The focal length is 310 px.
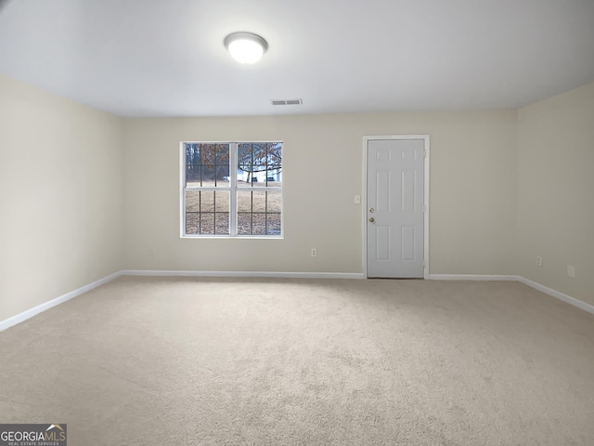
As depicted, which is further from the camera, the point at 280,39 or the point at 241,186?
the point at 241,186

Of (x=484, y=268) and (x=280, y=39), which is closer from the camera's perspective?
(x=280, y=39)

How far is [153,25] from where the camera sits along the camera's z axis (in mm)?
2119

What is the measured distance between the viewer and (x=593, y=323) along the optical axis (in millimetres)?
2908

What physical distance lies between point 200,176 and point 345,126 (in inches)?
92.6

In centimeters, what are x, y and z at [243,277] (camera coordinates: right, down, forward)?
(-80, 82, 460)

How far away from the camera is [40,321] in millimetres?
2963

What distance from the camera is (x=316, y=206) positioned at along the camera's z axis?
14.8 ft

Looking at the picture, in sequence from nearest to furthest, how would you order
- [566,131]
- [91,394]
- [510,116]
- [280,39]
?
[91,394] → [280,39] → [566,131] → [510,116]

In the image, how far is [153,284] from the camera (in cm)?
421

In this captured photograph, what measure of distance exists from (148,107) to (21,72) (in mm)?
1353

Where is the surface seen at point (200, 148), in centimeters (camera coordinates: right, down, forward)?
(-151, -117, 480)

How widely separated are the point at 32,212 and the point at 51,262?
608mm

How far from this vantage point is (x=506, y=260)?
170 inches

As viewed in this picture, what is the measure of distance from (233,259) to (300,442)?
3.38 meters

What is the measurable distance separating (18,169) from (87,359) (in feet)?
6.83

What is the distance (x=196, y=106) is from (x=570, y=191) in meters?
4.63

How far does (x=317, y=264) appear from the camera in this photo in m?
4.57

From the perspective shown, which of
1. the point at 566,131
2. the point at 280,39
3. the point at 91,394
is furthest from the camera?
the point at 566,131

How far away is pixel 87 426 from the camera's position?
1.57 m

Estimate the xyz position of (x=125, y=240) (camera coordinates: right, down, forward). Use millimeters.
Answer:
(-2640, 265, 4719)

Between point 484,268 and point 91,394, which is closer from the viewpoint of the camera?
point 91,394

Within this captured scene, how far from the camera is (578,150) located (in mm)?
3406
